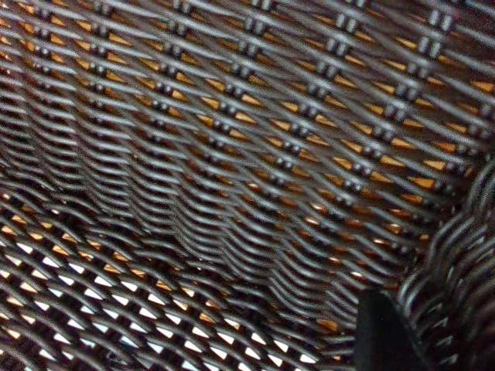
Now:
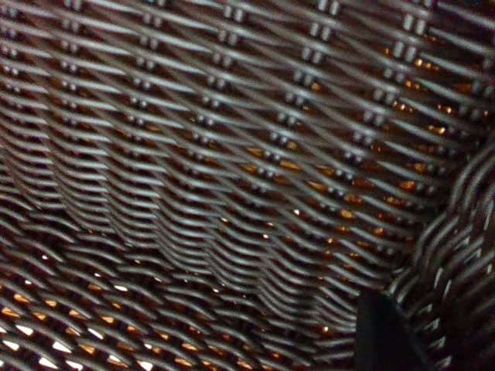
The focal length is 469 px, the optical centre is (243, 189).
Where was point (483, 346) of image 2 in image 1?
on the gripper
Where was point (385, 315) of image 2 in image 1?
on the gripper
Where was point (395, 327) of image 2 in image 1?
on the gripper
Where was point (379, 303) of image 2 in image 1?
on the gripper
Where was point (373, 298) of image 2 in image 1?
on the gripper
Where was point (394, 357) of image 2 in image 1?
on the gripper
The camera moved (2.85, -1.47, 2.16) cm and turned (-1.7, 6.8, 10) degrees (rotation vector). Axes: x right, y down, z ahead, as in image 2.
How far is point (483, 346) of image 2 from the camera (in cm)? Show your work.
Same point in image 1: it moves with the camera, so can't triangulate
Depth by eye ≈ 11.8 cm
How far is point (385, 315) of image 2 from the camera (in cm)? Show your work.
Same point in image 1: it moves with the camera, so can't triangulate
Depth by eye ≈ 10.5 cm
